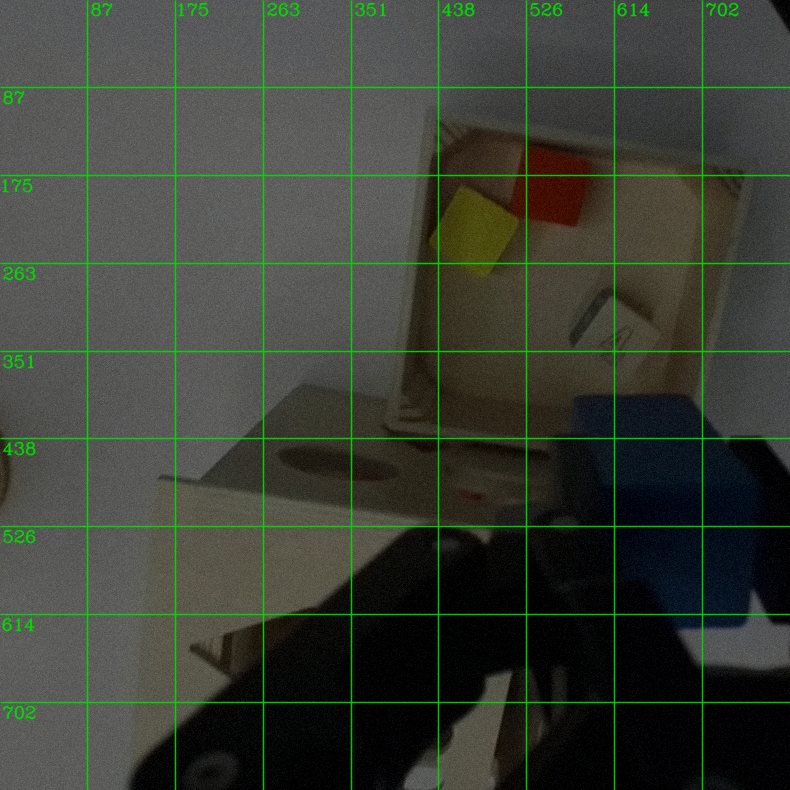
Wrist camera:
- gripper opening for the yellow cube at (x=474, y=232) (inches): 1.2
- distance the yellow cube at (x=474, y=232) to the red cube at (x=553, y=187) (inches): 1.5
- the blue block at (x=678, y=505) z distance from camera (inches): 5.6
